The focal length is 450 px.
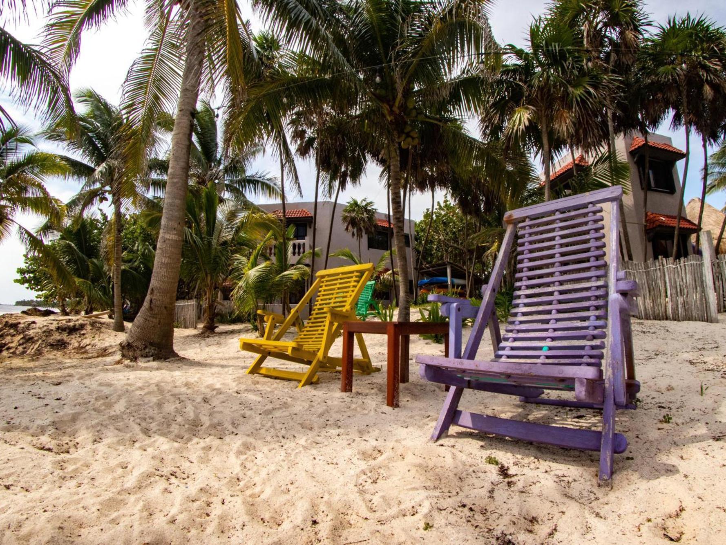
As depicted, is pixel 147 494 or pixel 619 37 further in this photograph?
pixel 619 37

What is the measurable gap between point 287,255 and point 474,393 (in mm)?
10894

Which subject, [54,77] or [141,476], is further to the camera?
[54,77]

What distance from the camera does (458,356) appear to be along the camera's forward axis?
2898mm

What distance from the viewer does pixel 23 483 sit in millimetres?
2097

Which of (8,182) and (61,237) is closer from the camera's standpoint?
(8,182)

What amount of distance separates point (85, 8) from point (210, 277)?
6.43 meters

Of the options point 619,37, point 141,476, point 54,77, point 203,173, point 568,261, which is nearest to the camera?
point 141,476

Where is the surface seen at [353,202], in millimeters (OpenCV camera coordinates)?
(-450, -3399, 22084)

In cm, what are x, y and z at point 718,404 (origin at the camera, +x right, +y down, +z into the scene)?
(229, 85, 284)

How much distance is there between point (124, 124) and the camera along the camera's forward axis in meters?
7.02

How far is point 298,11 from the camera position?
643 centimetres

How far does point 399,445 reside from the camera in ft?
9.09

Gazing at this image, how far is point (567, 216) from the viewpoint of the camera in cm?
306

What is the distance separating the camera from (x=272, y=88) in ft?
23.4

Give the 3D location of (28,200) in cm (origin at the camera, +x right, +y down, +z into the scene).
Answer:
(-714, -153, 982)

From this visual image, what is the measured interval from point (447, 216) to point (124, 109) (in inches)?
801

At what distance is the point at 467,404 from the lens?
12.3 ft

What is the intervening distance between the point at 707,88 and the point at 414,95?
806 centimetres

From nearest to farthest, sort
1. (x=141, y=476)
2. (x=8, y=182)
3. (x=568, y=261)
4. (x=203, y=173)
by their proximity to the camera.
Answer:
(x=141, y=476)
(x=568, y=261)
(x=8, y=182)
(x=203, y=173)

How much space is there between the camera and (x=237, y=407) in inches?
137

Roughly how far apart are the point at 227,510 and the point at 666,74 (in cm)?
1360

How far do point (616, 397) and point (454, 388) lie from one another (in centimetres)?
93
